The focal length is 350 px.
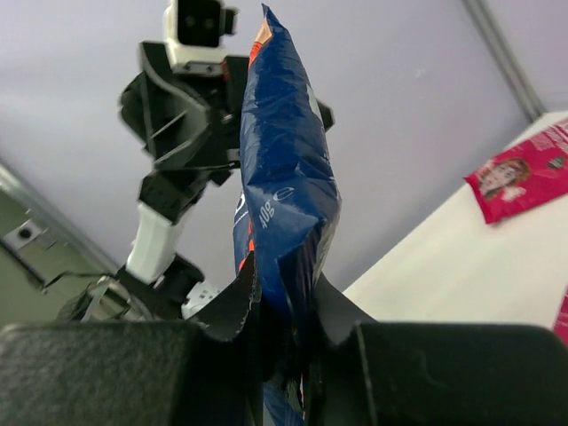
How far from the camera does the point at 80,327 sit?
0.111 ft

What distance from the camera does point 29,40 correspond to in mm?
655

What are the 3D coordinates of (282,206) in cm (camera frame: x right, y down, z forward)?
(-0.1, -0.3, 8.6)

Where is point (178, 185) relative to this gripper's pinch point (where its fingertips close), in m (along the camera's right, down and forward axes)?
(-0.121, -0.054, 0.244)

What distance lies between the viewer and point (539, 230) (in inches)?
22.99

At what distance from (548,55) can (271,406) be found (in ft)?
3.153

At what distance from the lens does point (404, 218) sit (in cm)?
88.3

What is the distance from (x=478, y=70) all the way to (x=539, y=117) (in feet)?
0.668

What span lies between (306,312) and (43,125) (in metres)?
0.805

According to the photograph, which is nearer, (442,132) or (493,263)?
(493,263)

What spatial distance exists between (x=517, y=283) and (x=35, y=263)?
0.916 m

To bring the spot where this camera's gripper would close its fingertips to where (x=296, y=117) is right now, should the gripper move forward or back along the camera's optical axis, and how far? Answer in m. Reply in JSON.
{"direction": "back", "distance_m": 0.046}

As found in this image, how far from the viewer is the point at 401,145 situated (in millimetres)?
841

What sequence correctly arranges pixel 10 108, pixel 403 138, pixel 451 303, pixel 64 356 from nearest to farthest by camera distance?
pixel 64 356 → pixel 451 303 → pixel 10 108 → pixel 403 138

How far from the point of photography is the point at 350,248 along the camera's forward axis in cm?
87.2

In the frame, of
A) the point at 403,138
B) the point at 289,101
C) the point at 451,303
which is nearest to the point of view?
the point at 289,101

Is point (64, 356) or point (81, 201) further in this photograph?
point (81, 201)

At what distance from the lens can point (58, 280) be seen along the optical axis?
78.0cm

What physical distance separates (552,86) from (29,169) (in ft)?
3.822

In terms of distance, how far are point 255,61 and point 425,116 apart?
0.825 m

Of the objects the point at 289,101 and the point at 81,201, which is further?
the point at 81,201

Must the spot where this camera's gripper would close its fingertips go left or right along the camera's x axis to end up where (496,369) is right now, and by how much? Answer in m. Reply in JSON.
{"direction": "right", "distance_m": 0.021}

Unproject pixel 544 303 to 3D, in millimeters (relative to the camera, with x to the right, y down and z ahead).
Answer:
(359, 122, 480)

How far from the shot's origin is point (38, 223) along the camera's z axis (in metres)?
0.708

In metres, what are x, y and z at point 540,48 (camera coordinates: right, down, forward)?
(0.556, -0.371, 0.757)

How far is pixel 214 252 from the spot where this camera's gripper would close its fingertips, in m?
0.684

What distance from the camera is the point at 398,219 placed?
88.1cm
